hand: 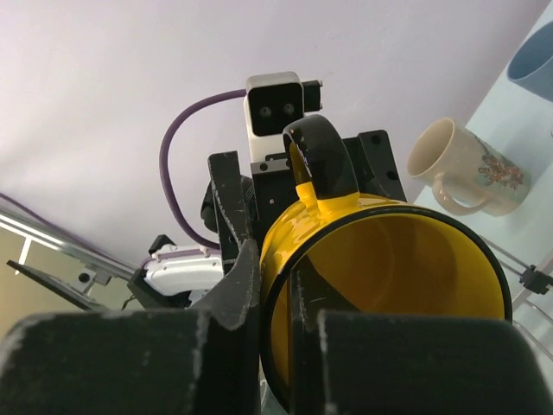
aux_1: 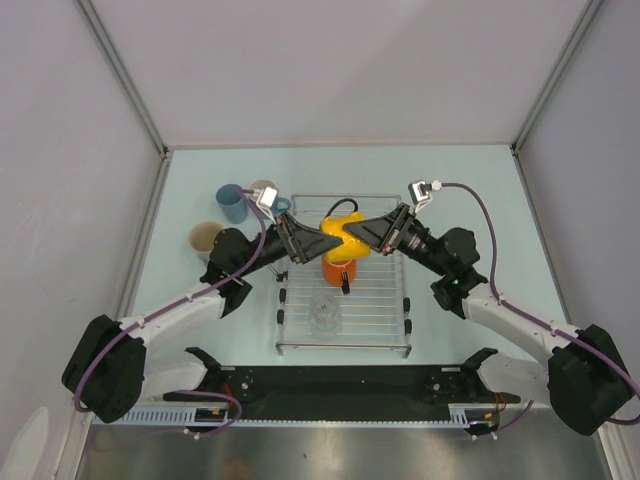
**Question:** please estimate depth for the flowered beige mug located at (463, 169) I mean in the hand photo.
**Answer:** It's roughly 0.423 m from the lens.

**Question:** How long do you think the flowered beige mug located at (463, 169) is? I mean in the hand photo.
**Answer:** Looks like 0.158 m.

